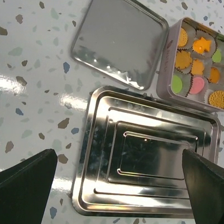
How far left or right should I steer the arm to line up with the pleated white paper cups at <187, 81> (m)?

It comes to 0.142 m to the right.

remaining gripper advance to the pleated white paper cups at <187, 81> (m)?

0.316 m.

